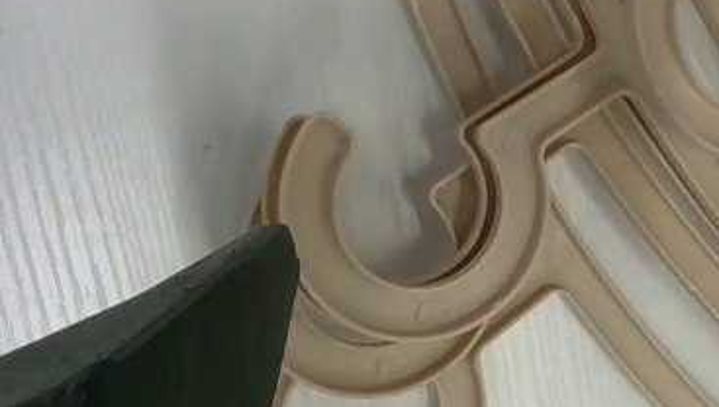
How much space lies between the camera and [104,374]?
0.305 ft

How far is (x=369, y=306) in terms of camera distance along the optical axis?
259 millimetres

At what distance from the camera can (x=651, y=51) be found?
250mm

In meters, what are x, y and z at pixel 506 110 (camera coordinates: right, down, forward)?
(0.045, -0.028, 0.255)

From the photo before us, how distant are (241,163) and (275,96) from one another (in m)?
0.022

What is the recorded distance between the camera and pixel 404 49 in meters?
0.270

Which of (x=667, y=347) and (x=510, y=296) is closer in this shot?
(x=510, y=296)

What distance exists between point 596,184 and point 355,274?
0.293 ft

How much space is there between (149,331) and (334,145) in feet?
0.516

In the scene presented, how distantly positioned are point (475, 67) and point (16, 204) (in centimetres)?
13.8

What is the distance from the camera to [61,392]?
8.9cm

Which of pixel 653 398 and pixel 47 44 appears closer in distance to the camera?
pixel 47 44

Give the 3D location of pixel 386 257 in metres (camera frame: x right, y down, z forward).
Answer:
(0.010, 0.017, 0.275)

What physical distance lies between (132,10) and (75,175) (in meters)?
0.050

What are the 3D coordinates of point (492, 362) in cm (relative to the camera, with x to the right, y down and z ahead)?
(4.5, 5.3, 28.4)

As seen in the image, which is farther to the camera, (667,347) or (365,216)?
(667,347)

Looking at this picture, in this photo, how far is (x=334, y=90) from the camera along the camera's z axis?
26.9cm

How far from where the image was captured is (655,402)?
290 millimetres

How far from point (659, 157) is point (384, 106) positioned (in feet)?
0.311

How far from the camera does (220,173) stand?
26.5 centimetres

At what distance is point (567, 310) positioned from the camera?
0.286 metres
